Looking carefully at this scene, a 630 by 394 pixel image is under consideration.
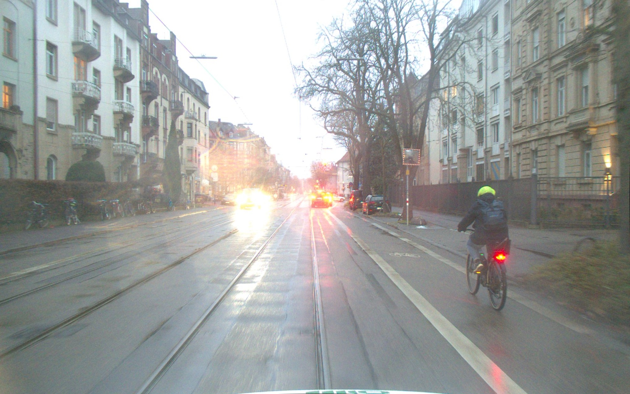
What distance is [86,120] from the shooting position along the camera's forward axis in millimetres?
39839

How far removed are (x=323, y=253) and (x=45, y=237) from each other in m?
10.7

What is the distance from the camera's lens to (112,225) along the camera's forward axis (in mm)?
24728

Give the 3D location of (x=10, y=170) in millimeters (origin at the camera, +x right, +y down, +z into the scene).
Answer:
(-17761, -1267, 30413)

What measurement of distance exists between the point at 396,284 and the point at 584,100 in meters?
25.0

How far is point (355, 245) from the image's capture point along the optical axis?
15407mm

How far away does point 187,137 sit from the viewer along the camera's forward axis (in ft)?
238

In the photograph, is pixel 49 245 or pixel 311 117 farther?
pixel 311 117

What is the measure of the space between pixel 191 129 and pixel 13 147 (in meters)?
49.6

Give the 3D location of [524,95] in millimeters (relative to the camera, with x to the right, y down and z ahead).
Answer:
(14109, -6445, 36599)

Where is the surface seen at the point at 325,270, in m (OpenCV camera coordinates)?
(0.10, 1.45, 10.51)

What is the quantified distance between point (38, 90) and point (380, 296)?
3186 cm

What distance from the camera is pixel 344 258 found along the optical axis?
1234 centimetres

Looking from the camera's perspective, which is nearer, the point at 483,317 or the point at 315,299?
the point at 483,317

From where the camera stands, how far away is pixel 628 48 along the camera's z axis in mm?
8341

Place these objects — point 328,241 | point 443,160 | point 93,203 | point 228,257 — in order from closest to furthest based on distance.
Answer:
point 228,257, point 328,241, point 93,203, point 443,160

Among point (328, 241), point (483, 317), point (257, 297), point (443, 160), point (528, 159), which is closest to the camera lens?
point (483, 317)

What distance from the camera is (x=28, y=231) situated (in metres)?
20.4

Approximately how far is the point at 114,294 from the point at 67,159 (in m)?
32.3

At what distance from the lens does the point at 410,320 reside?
6.42 m

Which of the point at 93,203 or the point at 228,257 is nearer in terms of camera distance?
the point at 228,257

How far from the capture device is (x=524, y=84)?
36.5m

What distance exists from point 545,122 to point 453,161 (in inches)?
883
